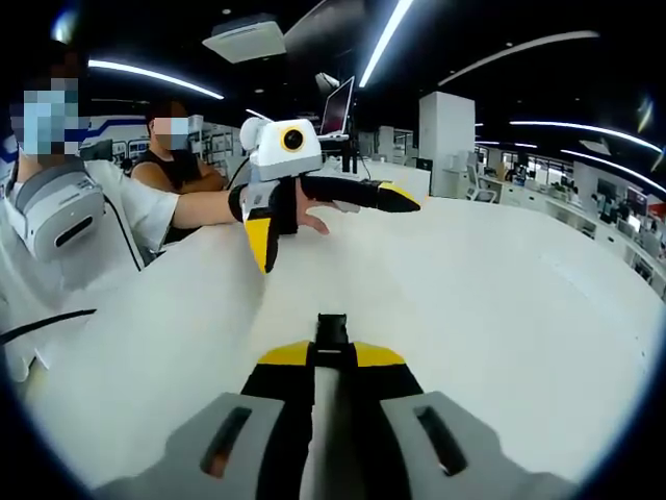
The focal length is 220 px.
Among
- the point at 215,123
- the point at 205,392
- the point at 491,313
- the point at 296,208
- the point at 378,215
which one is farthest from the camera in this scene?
the point at 215,123

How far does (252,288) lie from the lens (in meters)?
0.195

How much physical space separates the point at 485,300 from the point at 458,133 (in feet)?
16.282

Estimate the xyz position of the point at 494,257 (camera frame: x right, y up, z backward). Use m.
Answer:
(0.240, -0.014, -0.260)

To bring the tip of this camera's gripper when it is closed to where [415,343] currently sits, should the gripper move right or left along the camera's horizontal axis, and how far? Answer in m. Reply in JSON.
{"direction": "right", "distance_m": 0.047}

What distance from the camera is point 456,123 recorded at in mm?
3580

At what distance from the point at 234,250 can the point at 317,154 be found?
16.0 cm

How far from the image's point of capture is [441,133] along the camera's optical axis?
3733 mm

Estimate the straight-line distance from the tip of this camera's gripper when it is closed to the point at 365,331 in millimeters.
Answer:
25

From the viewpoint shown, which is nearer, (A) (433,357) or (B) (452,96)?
(A) (433,357)

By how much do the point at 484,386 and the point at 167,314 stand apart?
0.813ft

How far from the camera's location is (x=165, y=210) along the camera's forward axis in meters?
0.338

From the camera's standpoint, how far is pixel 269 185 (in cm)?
21.5

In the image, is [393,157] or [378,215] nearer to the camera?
[378,215]

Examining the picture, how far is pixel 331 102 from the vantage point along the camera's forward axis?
0.849 m

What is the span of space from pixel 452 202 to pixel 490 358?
0.616 m

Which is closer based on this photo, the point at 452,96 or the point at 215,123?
the point at 452,96

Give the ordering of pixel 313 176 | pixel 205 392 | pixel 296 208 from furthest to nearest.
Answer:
pixel 296 208, pixel 313 176, pixel 205 392

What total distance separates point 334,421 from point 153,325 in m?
0.159

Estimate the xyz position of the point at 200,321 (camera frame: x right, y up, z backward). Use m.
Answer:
(-0.105, -0.058, -0.146)

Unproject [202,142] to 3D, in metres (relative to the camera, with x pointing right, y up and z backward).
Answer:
(-3.289, 2.690, -4.379)

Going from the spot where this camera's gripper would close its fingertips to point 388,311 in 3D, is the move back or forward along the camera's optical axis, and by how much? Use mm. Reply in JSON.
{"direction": "forward", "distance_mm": 41}

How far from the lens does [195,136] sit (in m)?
4.147

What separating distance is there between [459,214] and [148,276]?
635 mm

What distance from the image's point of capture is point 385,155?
5236mm

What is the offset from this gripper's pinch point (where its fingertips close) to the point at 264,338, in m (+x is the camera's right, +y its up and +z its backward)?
(-0.058, -0.007, -0.011)

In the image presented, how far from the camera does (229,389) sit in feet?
0.319
